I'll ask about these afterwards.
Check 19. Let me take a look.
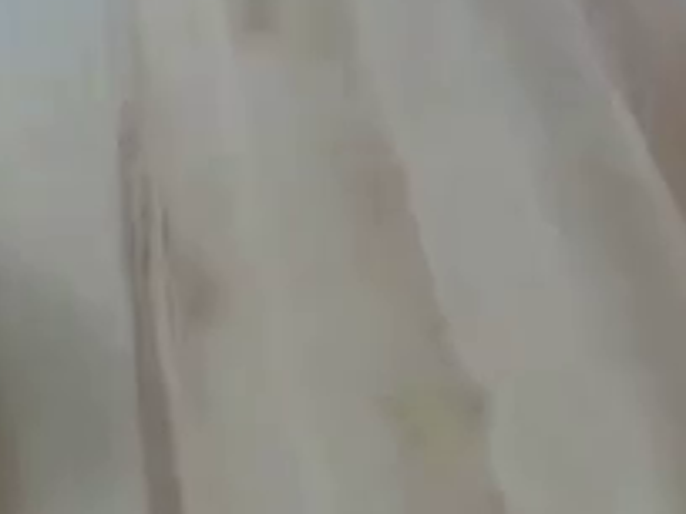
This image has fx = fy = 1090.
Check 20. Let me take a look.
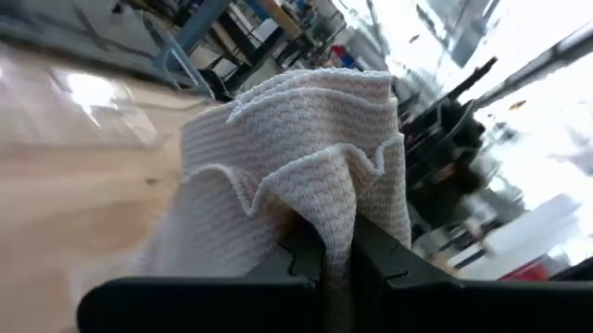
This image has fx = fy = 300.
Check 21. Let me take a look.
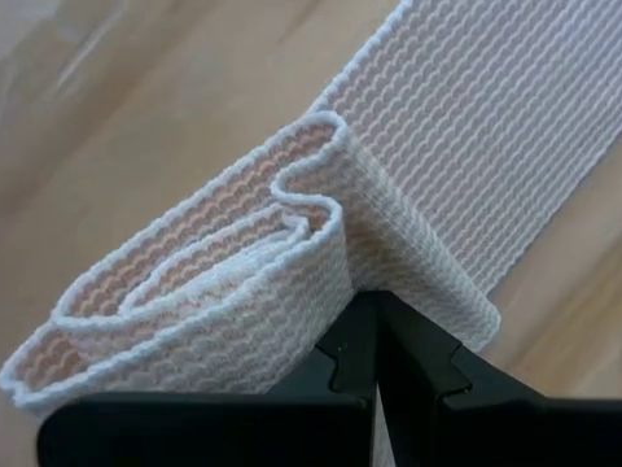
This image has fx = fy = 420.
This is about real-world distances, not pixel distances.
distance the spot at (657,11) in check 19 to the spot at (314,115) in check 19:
142 millimetres.
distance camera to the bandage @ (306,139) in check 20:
85 millimetres.
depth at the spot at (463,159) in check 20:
412 millimetres.
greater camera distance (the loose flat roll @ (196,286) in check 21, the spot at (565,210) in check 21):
The spot at (565,210) in check 21.
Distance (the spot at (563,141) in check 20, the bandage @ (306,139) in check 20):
4714 millimetres.
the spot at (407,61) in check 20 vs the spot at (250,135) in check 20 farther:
The spot at (407,61) in check 20.
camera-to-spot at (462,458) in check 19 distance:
323 millimetres.
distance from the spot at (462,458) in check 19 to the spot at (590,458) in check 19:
37 millimetres.
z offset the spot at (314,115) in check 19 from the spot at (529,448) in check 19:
58 millimetres.
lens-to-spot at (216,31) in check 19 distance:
402 millimetres.
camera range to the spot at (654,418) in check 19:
345 millimetres.
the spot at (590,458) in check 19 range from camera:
333 millimetres.
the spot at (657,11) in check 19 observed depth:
450 millimetres.
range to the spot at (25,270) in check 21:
84 millimetres.
